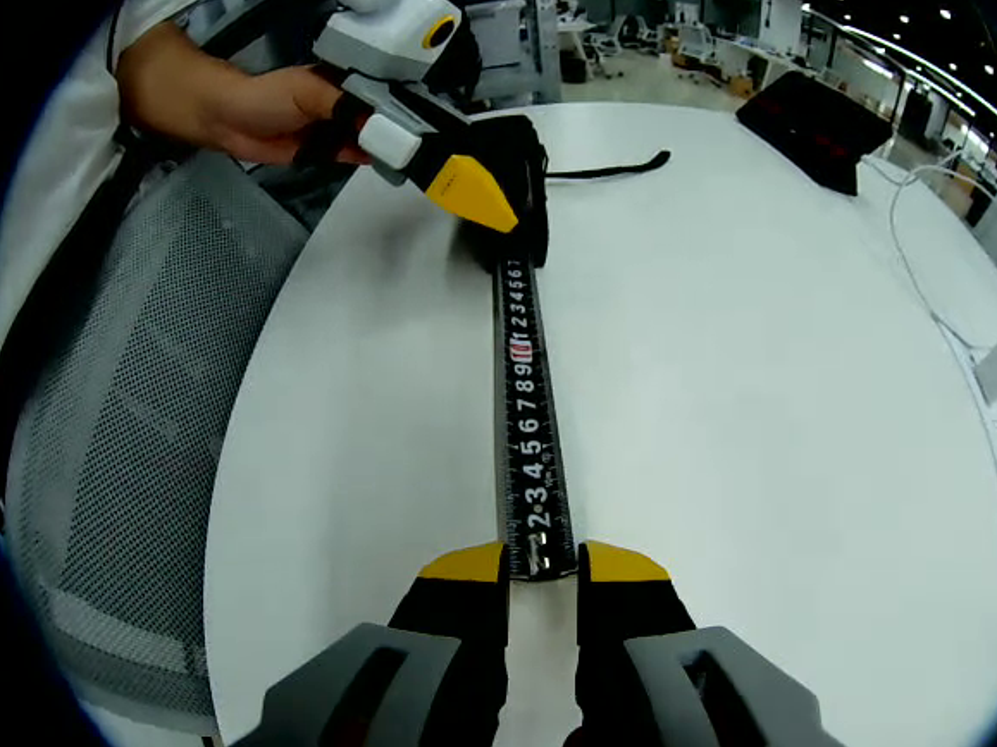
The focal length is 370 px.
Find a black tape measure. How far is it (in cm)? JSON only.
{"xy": [534, 510], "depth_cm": 11.7}
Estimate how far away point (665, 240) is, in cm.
23.5
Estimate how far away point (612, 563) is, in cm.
8.8
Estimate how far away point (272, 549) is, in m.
0.130
